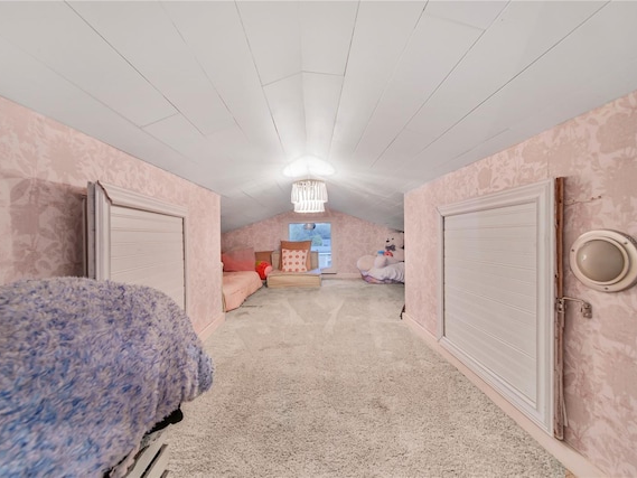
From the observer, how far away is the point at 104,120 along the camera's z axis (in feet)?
3.61

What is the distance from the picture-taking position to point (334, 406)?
1.55 meters

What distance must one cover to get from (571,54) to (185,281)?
2529mm

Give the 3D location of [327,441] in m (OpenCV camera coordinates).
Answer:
(0.04, 1.02, 1.29)

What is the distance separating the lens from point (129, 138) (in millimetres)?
1296

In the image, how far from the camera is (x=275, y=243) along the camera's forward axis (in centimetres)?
616

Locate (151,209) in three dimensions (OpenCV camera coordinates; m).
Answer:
(-1.11, -0.19, 1.64)

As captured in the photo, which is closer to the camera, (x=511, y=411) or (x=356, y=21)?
(x=356, y=21)

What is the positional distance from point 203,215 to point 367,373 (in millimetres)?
2148

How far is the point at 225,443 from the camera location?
1261 millimetres

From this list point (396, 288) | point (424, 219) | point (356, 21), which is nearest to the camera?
point (356, 21)

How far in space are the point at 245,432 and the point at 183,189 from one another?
1.87m

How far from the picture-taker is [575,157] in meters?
1.18

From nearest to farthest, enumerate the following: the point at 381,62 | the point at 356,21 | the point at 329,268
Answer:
the point at 356,21, the point at 381,62, the point at 329,268

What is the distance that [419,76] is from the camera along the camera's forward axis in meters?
1.07

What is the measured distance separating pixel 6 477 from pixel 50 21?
39.6 inches

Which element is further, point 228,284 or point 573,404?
point 228,284

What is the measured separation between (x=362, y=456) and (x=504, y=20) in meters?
1.75

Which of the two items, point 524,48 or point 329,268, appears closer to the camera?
point 524,48

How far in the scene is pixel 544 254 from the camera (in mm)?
1279

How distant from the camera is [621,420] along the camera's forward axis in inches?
40.7

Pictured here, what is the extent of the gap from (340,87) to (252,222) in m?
4.94

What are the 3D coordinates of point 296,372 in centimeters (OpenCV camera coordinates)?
(-18, 101, 194)
